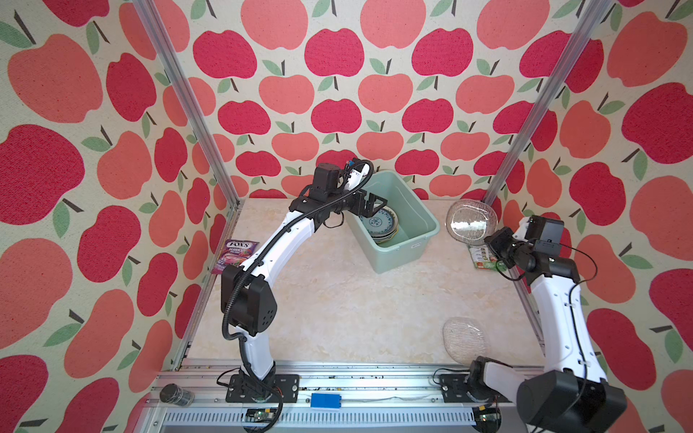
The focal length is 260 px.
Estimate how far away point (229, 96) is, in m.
0.909
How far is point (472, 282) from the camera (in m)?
0.989
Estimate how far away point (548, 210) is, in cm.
89.6
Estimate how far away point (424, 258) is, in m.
1.036
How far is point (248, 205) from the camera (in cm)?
123.7
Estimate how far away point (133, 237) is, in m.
0.681
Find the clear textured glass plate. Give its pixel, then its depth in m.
(452, 333), 0.854 m
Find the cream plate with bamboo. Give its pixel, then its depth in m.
(392, 236), 1.073 m
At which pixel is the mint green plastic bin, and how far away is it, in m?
(417, 223), 0.987 m
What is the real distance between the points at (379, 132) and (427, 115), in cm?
18.1
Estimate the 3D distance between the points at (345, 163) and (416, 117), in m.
0.459
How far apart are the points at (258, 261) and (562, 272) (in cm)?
58.0
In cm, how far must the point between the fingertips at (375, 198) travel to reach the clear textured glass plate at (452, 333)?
50.3
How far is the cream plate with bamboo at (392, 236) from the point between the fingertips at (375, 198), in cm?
31.5
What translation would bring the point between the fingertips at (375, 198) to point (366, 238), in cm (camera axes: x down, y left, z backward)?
12.5, 2.3, -6.8
